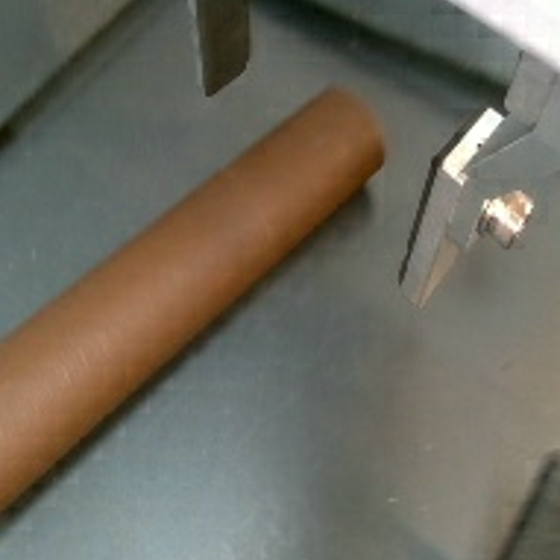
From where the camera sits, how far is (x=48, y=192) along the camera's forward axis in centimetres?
17.8

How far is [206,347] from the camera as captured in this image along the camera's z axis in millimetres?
149

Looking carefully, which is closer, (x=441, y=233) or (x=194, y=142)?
(x=441, y=233)

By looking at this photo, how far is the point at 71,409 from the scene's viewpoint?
0.402ft

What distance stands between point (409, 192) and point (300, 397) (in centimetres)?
7.5

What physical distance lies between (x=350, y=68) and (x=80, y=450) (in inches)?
6.26

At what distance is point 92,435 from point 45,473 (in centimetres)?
1.4

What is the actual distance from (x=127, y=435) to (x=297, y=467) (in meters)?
0.051

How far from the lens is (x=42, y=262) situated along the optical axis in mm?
164

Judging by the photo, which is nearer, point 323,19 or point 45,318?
point 45,318

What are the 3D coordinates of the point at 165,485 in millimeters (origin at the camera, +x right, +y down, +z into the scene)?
(-32, 43, 132)

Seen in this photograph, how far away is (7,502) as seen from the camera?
0.396 ft

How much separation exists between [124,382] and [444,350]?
3.84 inches

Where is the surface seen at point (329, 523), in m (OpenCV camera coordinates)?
(0.014, 0.050, 0.127)

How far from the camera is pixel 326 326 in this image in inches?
5.96

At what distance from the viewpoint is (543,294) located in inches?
6.08

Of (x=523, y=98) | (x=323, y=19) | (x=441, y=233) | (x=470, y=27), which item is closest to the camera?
(x=523, y=98)

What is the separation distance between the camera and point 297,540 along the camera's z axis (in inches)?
4.92

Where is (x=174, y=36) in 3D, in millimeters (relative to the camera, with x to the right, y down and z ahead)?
(-51, -88, 218)

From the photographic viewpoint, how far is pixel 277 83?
0.664 ft

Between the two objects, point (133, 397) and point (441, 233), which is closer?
point (441, 233)

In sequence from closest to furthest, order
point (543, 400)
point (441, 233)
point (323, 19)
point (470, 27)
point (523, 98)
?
point (523, 98), point (441, 233), point (543, 400), point (470, 27), point (323, 19)

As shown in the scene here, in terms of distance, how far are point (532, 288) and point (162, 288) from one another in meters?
0.122
